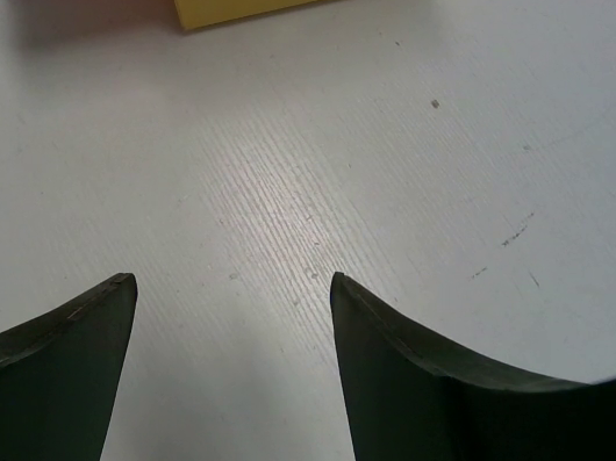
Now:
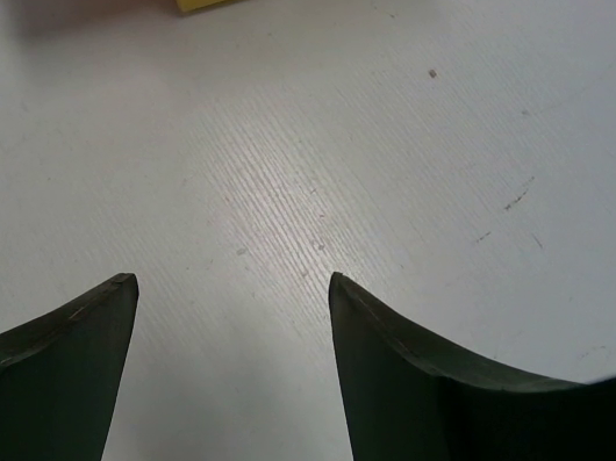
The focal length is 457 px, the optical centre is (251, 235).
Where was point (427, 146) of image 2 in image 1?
[426, 177]
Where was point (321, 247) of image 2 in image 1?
[314, 276]
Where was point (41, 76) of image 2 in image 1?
[39, 88]
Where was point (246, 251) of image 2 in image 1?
[238, 276]
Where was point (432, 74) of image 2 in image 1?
[435, 105]
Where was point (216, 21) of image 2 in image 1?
[219, 40]
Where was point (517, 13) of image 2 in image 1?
[523, 46]
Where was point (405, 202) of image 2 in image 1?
[401, 233]
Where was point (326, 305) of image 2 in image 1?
[316, 336]
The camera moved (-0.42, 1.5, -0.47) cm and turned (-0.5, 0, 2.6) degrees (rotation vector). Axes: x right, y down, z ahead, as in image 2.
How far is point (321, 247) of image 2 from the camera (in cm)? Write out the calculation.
In image 1: (314, 276)
Lens distortion: small
With the camera's turn undone = (314, 276) rotated by (0.5, 0, -2.6) degrees = (316, 269)
Parallax in y = 269 - 247 = 22 px
Pixels from centre = 269 - 235 = 34 px
Depth = (focal length * move down - pixels from centre * move ahead) / parallax = (457 * 1.5 - 34 * (-0.47)) / 22 = (685.5 - (-15.98)) / 22 = 701.48 / 22 = 31.9 cm
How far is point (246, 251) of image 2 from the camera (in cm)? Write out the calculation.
In image 1: (238, 276)
Lens distortion: small
With the camera's turn undone = (238, 276) rotated by (0.5, 0, -2.6) degrees = (240, 273)
Parallax in y = 273 - 251 = 22 px
Pixels from centre = 273 - 235 = 38 px
Depth = (focal length * move down - pixels from centre * move ahead) / parallax = (457 * 1.5 - 38 * (-0.47)) / 22 = (685.5 - (-17.86)) / 22 = 703.36 / 22 = 32.0 cm
